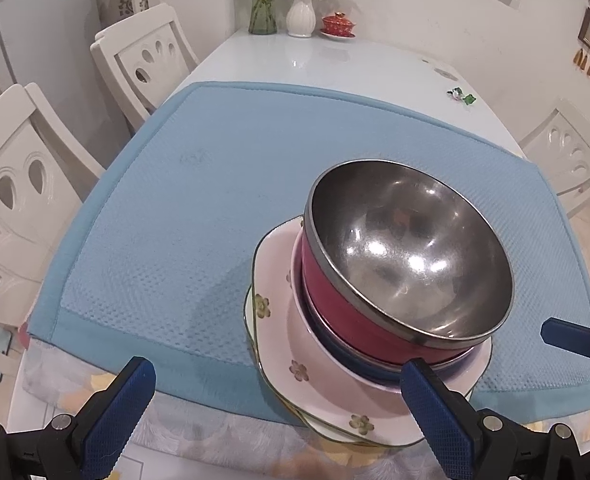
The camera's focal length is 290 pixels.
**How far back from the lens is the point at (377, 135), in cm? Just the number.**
40.9

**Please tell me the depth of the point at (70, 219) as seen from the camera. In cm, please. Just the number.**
35.2

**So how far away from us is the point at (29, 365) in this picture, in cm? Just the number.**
17.5

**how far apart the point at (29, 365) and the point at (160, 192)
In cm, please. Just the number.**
23.7

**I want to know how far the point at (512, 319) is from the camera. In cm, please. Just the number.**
25.1

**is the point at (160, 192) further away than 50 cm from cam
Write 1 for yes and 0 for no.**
0

